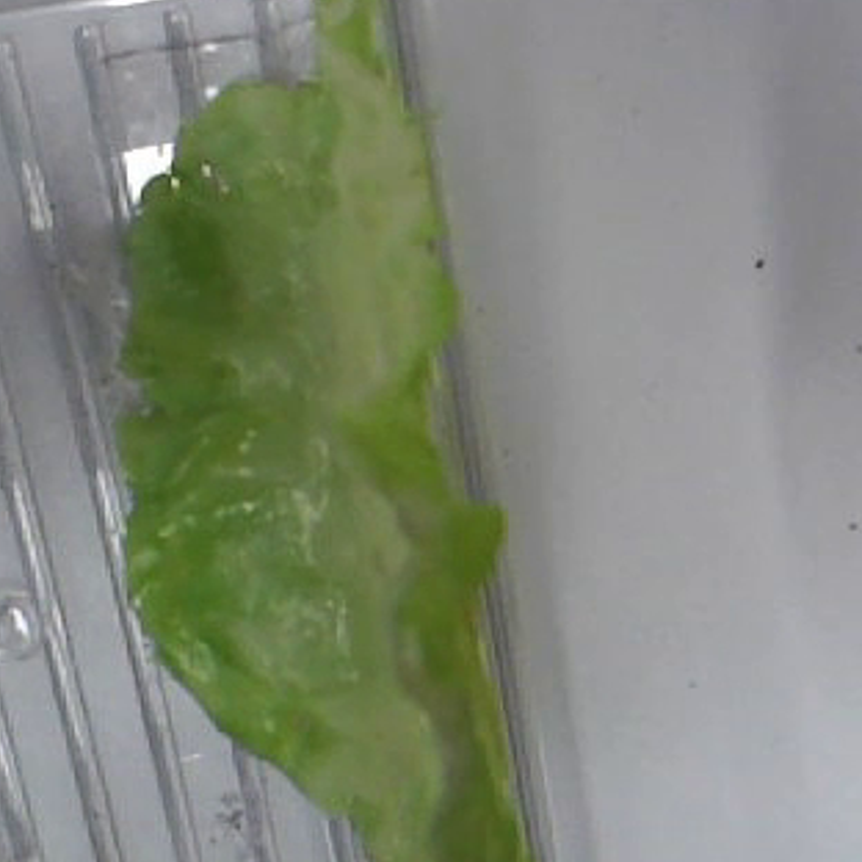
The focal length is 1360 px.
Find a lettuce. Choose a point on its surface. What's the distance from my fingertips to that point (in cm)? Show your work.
Where the fingertips would meet: at (413, 720), depth ≈ 12.1 cm
Lettuce: at (297, 509), depth ≈ 17.2 cm
Forward = object depth - fingertip depth = 17.2 - 12.1 = 5.1 cm
Right of the fingertips ≈ -1.5 cm
Down from the fingertips ≈ -1.3 cm
Total distance = sqrt(forward^2 + right^2 + down^2) = sqrt(5.1^2 + (-1.5)^2 + (-1.3)^2) = 5.5 cm
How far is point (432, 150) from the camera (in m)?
0.177
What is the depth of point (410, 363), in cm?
17.2
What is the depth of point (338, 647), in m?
0.174
